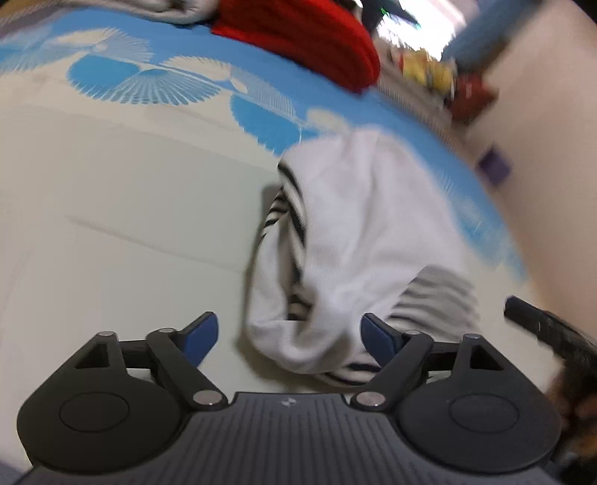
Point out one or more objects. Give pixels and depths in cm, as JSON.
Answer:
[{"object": "blue-patterned bed", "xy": [112, 178], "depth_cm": 23.3}]

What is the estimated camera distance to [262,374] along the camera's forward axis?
0.210 meters

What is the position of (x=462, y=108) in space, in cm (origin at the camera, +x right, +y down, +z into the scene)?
(106.8, -88.9, 131.9)

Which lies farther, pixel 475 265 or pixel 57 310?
pixel 475 265

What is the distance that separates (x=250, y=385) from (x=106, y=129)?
1.053ft

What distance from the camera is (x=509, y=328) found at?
53.1 centimetres

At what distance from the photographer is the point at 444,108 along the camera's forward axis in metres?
1.404

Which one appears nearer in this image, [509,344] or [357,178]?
[357,178]

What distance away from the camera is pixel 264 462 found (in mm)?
40

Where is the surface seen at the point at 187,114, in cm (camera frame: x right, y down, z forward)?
(-14.7, -19.5, 34.3)

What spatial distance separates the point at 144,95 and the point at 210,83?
0.480 feet

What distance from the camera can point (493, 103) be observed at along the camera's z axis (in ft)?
3.996

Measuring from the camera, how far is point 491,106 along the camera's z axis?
1.239 m

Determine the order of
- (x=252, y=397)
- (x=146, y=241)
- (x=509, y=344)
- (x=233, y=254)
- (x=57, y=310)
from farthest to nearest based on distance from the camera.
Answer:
(x=509, y=344) → (x=233, y=254) → (x=146, y=241) → (x=57, y=310) → (x=252, y=397)

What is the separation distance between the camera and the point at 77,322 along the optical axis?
158mm

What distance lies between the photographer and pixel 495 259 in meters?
0.714

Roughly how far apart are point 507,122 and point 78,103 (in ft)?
6.487

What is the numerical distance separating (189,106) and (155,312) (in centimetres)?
31.1
